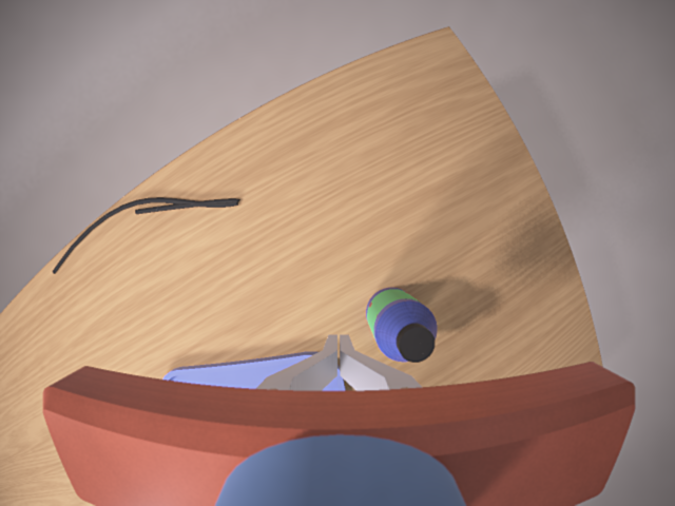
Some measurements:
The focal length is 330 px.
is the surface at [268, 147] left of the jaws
Yes.
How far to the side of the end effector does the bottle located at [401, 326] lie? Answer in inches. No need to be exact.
Right: 2in.
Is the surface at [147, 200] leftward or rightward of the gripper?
Left.
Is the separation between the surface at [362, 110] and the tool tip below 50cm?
Yes.
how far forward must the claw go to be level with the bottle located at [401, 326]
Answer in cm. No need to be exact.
10cm.
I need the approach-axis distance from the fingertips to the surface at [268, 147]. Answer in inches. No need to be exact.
8in.
